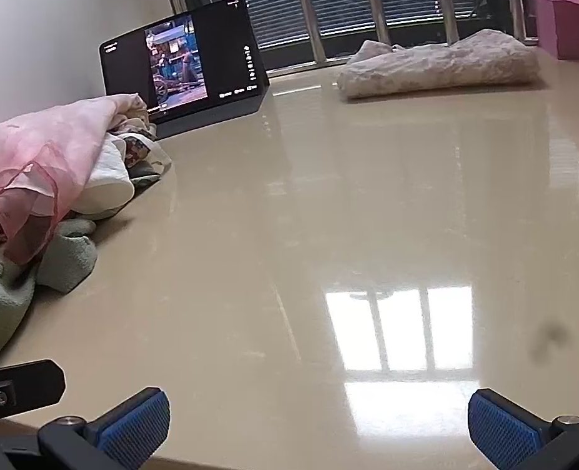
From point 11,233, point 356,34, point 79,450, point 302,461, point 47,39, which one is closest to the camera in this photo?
point 79,450

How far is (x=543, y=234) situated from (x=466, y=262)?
0.06 meters

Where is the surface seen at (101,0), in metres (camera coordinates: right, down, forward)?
(-0.402, -0.503, 0.841)

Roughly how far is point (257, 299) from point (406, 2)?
804 mm

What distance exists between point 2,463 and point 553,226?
294 mm

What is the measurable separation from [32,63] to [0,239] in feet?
1.56

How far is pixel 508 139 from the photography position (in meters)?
0.39

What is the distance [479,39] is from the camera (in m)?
0.63

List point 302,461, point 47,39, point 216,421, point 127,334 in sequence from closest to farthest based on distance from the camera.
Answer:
point 302,461
point 216,421
point 127,334
point 47,39

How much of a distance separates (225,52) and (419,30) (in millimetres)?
387

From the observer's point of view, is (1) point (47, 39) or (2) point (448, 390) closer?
(2) point (448, 390)

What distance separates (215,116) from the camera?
0.73 meters

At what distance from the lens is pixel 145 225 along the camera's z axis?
0.42 metres

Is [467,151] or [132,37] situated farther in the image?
[132,37]

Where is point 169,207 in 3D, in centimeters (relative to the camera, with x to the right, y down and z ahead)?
(-11.6, -2.8, 44.3)

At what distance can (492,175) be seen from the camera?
1.095 ft

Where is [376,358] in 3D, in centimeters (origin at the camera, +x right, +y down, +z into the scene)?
(4.0, 5.7, 20.9)

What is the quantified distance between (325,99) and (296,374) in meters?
0.52

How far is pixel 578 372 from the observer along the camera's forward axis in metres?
0.16

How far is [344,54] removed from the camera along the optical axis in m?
0.91

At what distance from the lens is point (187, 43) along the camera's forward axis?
31.11 inches

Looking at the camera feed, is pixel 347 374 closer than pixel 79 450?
No

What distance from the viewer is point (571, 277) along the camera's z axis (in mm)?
215
